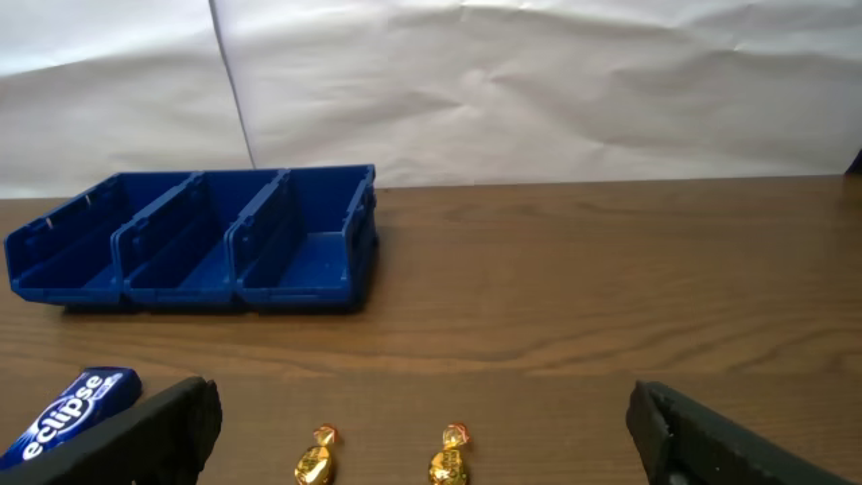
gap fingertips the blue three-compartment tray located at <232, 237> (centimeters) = 31
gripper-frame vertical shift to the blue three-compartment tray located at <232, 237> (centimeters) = down 9
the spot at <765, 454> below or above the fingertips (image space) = below
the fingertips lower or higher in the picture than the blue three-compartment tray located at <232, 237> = lower
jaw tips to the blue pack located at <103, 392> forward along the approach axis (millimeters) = 133
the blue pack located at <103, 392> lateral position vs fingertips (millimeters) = left 220
